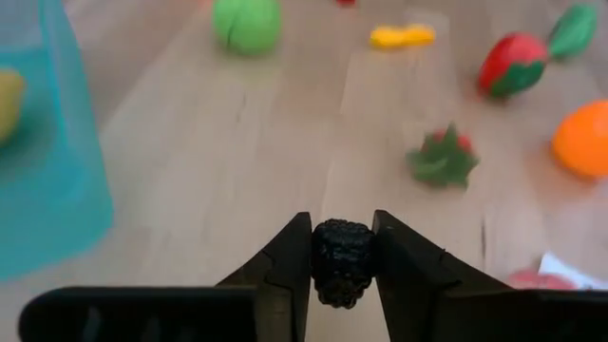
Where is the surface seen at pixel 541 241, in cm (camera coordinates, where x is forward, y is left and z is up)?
(17.5, -13.5, -3.9)

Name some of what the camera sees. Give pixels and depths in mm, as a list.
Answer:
- dark berry [343, 263]: 83 mm
- tupperware [43, 180]: 155 mm

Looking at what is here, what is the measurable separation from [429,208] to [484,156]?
0.068m

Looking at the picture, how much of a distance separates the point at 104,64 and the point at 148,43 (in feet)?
0.118

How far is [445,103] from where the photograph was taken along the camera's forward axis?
0.236 m

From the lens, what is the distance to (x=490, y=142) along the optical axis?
218 millimetres

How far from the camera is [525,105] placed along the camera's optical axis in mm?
252

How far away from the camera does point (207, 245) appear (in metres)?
0.144

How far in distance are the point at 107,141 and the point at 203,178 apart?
2.33 inches

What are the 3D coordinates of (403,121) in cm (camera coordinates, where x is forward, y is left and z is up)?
(21.7, -6.8, 3.7)

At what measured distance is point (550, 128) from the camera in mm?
239

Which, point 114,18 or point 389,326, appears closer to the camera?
point 389,326

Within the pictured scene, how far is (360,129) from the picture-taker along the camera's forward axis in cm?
20.5

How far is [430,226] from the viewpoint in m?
0.169

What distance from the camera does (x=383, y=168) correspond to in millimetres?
188

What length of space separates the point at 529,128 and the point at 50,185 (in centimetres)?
31.5

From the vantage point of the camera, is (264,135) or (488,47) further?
(488,47)

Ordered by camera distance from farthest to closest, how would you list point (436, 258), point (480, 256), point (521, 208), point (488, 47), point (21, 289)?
point (488, 47)
point (521, 208)
point (480, 256)
point (21, 289)
point (436, 258)
